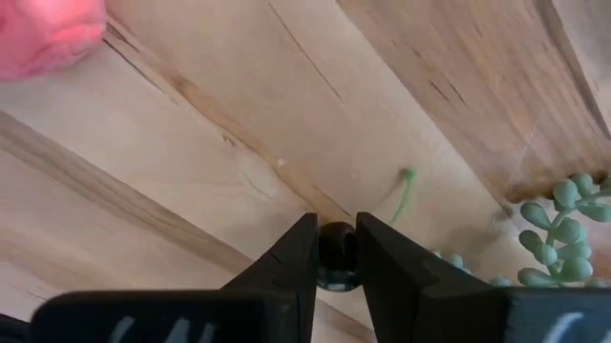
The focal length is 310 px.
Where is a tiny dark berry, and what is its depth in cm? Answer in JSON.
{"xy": [334, 257], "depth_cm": 11.0}
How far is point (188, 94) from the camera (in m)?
0.094
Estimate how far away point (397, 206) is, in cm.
12.6
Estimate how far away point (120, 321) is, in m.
0.036
